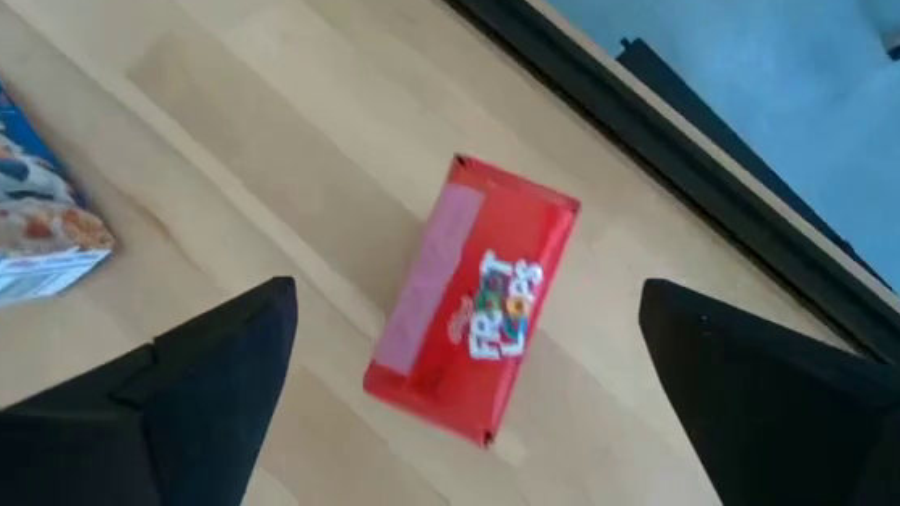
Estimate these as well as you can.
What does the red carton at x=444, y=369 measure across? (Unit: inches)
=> Approximately 1.5 inches.
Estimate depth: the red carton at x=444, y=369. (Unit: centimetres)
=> Approximately 14.2 centimetres.
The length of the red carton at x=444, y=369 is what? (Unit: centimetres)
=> Approximately 7.1 centimetres.
